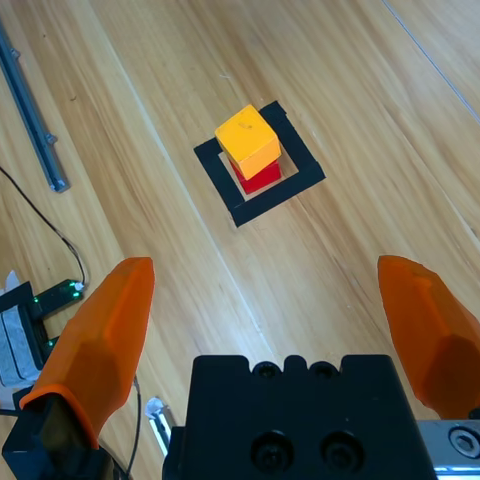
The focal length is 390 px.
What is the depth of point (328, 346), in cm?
36.1
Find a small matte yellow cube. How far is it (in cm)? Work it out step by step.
Position in the image: (247, 139)
Opposite edges: (230, 118), (266, 166)
Size in the image = sqrt((266 - 230)**2 + (166 - 118)**2) = 60 px
Real size ~ 5.1 cm
Depth = focal length * real size / size in the image = 390 * 5.1 / 60 = 33.1 cm
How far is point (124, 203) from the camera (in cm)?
42.2
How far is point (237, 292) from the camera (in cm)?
38.4
